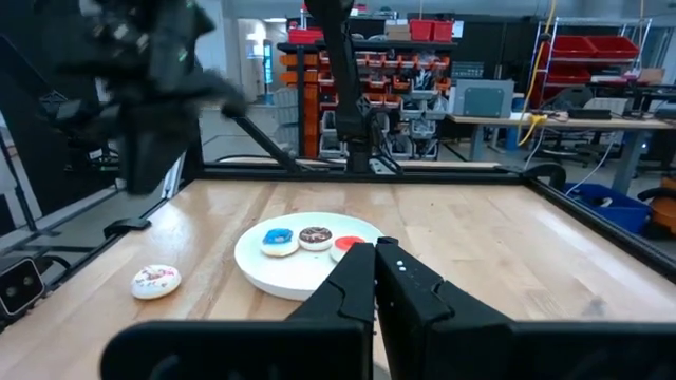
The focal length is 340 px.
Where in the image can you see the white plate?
(259, 271)
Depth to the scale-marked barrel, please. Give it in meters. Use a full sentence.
I can't see the scale-marked barrel here.
